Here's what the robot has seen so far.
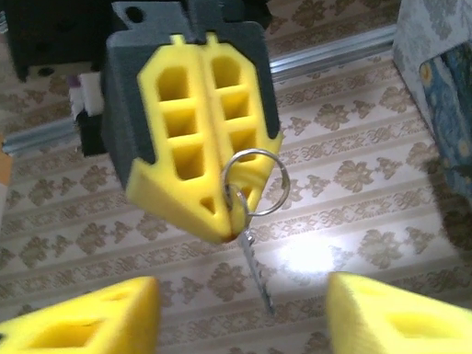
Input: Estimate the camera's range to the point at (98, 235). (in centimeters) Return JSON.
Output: {"value_cm": 75.3}
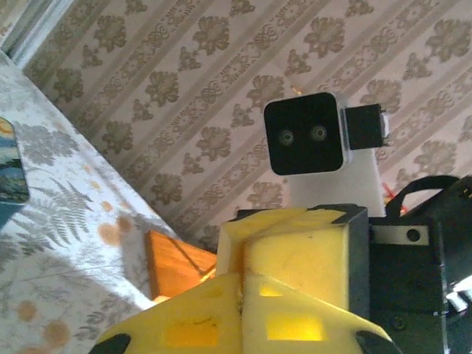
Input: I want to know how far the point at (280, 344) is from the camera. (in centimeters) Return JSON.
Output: {"value_cm": 6.2}
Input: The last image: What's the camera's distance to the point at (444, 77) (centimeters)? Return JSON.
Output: {"value_cm": 57.4}
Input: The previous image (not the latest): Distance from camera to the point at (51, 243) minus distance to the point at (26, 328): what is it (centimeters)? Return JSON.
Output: {"value_cm": 70.2}
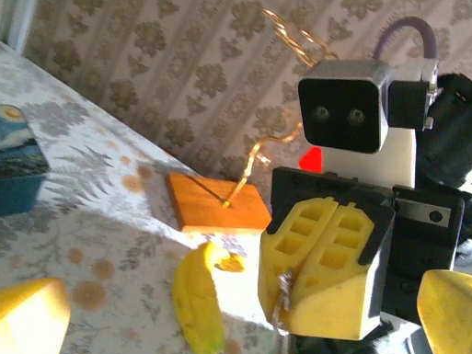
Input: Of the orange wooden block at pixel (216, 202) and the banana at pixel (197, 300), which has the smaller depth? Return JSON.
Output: {"value": "banana"}
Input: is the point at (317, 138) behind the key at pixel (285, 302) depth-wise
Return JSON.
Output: {"value": true}
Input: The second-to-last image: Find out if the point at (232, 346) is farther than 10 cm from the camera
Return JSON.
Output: {"value": false}
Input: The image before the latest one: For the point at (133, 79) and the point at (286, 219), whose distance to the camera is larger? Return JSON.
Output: {"value": "point at (133, 79)"}
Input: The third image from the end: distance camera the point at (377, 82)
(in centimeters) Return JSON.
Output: {"value_cm": 75.6}
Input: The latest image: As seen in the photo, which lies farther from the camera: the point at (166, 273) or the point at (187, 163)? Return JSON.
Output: {"value": "point at (187, 163)"}
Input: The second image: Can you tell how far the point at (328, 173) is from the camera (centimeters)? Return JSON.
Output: {"value_cm": 19.6}
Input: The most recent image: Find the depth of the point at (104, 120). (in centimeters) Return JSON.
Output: {"value_cm": 68.5}
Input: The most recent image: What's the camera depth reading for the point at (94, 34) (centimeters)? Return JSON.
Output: {"value_cm": 69.8}
